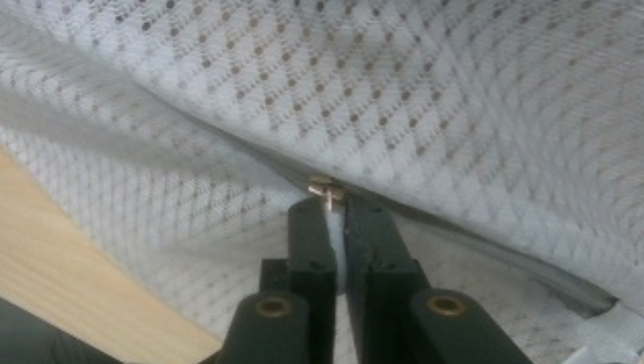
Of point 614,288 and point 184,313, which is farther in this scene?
point 184,313

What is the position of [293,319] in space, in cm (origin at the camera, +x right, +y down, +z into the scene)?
(-0.4, 2.1, 6.6)

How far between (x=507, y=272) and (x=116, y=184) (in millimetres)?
131

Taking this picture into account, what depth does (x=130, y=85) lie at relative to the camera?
0.450ft

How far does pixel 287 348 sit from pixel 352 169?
2.06 inches

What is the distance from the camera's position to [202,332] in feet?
0.58

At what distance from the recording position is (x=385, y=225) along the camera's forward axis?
0.303ft

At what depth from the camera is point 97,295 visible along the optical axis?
18.6 centimetres

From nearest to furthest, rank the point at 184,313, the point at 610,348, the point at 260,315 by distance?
the point at 260,315
the point at 610,348
the point at 184,313

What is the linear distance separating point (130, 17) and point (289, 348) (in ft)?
0.30

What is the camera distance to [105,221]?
16.1 centimetres

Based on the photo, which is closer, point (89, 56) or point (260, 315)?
point (260, 315)

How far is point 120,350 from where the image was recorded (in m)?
0.18

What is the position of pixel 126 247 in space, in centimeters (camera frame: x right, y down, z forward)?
(-7.3, 2.5, 16.2)

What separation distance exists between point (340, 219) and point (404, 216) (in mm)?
25

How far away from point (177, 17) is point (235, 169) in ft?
0.14

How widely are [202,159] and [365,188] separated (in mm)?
52

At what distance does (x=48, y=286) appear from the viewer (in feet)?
0.62

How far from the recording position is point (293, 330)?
0.06m

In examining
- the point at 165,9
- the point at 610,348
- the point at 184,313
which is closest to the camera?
the point at 165,9

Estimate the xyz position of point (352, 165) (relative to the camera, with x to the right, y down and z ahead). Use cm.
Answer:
(0.7, -0.4, 10.3)

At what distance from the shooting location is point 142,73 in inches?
5.16

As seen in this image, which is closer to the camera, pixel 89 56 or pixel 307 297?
pixel 307 297
